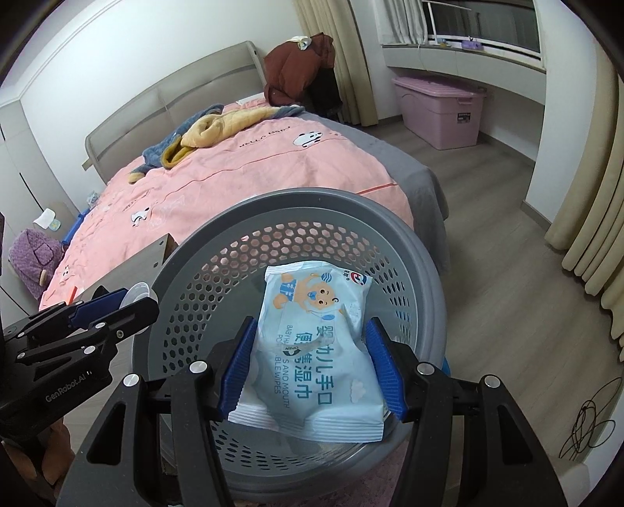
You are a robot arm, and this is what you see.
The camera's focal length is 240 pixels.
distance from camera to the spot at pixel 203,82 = 59 in
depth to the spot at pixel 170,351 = 8 in
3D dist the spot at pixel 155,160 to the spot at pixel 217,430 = 50 in
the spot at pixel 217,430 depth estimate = 7 in
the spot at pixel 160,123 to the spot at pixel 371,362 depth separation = 58 in
